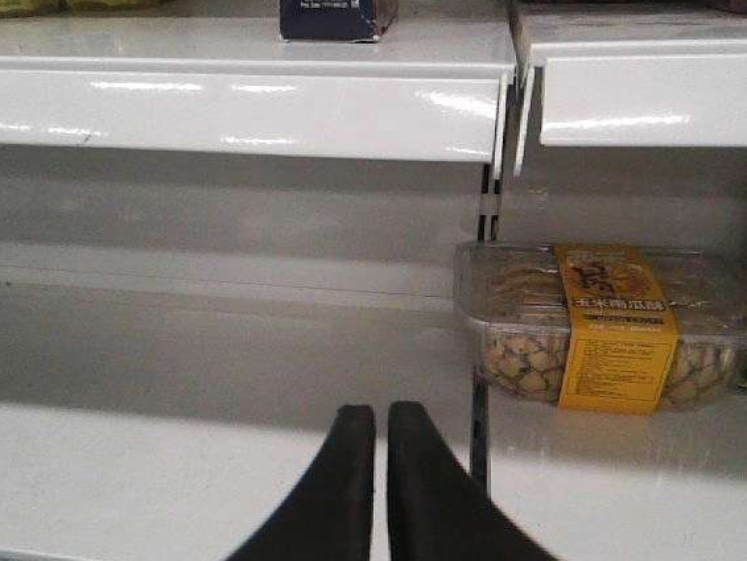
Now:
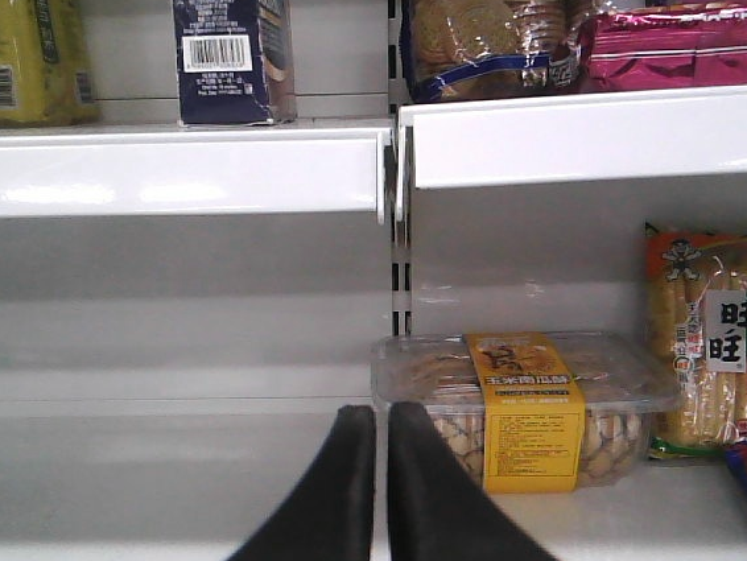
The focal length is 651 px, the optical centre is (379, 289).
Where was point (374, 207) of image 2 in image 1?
[490, 160]
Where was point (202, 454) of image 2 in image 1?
[285, 342]
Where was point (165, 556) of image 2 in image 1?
[253, 439]
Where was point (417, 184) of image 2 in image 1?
[543, 138]
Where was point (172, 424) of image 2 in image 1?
[256, 309]
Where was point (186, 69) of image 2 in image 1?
out of view
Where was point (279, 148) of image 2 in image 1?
[390, 86]
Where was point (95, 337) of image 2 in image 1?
[185, 221]
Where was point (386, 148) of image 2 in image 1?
[508, 88]
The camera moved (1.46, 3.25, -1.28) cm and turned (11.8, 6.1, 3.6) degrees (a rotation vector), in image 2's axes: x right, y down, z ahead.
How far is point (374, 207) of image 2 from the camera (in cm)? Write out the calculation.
Same point in image 1: (490, 160)
Lens distortion: small
Corrected for the turn = (490, 160) rotated by (-11.8, -6.1, -3.6) degrees = (414, 292)
Disparity in y = 292 − 207 = 85 px
Pixels from centre = 292 − 289 = 3 px
Depth = (focal length × move down − pixels from centre × move ahead) / disparity = (651 × 3.25 − 3 × (-1.28)) / 85 = (2115.75 − (-3.84)) / 85 = 2119.59 / 85 = 24.9 cm
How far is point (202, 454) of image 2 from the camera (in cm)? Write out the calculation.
Same point in image 1: (285, 342)
Lens distortion: small
Corrected for the turn = (285, 342) rotated by (-11.8, -6.1, -3.6) degrees = (215, 493)
Disparity in y = 493 − 454 = 39 px
Pixels from centre = 493 − 289 = 204 px
Depth = (focal length × move down − pixels from centre × move ahead) / disparity = (651 × 3.25 − 204 × (-1.28)) / 39 = (2115.75 − (-261.12)) / 39 = 2376.87 / 39 = 60.9 cm
